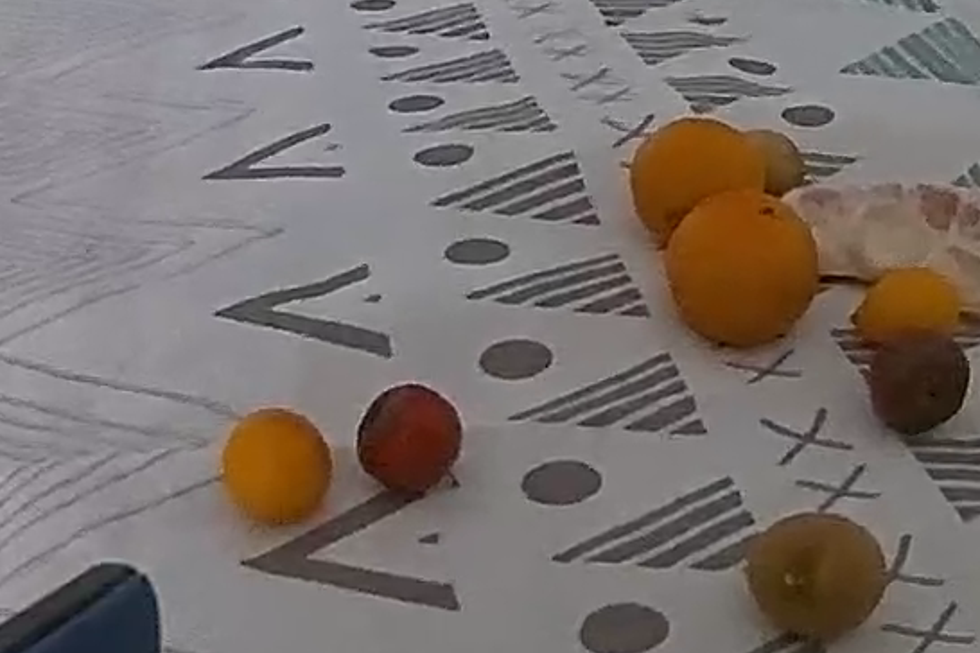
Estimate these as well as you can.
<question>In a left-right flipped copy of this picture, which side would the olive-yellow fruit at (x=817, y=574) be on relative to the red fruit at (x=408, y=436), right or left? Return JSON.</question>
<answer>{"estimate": "left"}</answer>
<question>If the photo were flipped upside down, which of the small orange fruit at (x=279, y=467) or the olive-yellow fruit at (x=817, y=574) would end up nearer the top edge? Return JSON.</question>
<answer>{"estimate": "the olive-yellow fruit"}</answer>
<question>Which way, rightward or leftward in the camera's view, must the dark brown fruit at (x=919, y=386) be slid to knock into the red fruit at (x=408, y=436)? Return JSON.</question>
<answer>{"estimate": "leftward"}</answer>
